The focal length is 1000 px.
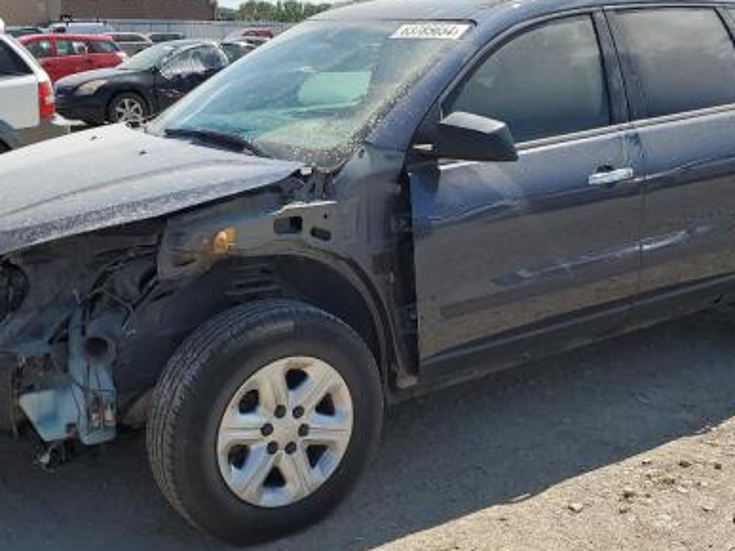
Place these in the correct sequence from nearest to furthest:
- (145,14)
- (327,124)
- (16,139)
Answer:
(327,124), (16,139), (145,14)

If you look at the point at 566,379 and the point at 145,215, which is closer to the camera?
the point at 145,215

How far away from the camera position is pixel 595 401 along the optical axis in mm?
4682

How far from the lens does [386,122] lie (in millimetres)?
3687

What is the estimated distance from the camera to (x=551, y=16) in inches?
163

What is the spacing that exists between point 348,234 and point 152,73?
43.5 ft

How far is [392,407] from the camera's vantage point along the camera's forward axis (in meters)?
4.66

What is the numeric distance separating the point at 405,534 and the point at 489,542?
0.30 m

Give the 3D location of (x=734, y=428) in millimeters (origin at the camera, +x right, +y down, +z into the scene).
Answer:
(1622, 676, 4371)

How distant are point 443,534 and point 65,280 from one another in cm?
159

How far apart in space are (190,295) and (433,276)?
2.94 feet

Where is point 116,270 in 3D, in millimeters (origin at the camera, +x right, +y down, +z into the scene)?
(-862, -17, 3451)

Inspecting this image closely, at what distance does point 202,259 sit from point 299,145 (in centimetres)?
66

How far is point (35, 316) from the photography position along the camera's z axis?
3.39 metres

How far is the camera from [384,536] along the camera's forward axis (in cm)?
351

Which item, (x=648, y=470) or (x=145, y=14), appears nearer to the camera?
(x=648, y=470)

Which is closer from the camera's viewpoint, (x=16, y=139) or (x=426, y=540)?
(x=426, y=540)

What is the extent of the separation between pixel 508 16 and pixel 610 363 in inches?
79.4

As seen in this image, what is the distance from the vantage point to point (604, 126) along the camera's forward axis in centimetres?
421

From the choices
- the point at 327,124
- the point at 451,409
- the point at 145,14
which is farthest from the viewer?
the point at 145,14

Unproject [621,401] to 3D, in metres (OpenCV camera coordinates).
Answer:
(1.20, 0.60, 4.68)

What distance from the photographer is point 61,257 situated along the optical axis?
11.4 ft

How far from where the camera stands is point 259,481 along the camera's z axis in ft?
11.0
